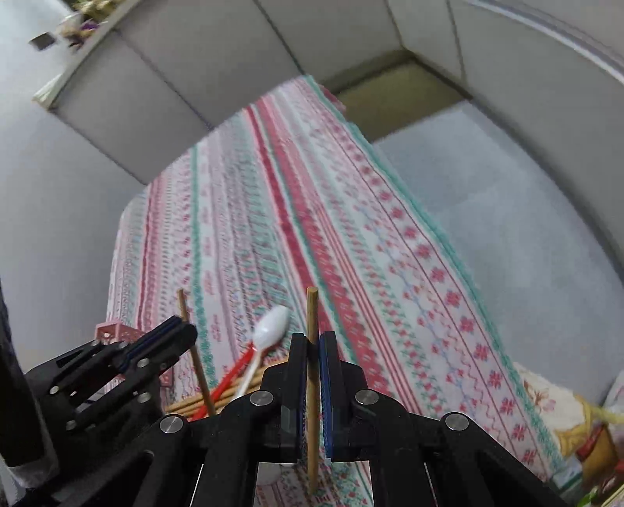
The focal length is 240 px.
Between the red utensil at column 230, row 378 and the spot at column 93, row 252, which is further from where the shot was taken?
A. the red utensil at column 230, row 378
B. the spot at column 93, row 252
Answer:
B. the spot at column 93, row 252
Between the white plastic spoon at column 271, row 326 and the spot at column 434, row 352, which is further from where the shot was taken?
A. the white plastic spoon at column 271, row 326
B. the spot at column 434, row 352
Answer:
A. the white plastic spoon at column 271, row 326
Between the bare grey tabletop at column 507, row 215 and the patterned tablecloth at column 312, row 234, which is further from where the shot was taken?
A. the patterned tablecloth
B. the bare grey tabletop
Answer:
B. the bare grey tabletop
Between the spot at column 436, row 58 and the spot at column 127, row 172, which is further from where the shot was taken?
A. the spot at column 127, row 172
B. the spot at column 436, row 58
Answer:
A. the spot at column 127, row 172
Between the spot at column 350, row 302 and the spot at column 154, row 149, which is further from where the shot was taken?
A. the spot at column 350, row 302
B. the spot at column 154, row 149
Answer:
B. the spot at column 154, row 149
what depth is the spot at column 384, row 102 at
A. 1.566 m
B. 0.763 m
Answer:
B. 0.763 m
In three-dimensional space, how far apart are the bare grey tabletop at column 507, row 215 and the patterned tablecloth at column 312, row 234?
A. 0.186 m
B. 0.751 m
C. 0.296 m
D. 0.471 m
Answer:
D. 0.471 m
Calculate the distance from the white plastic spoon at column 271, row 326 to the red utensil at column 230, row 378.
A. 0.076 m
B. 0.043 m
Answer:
A. 0.076 m
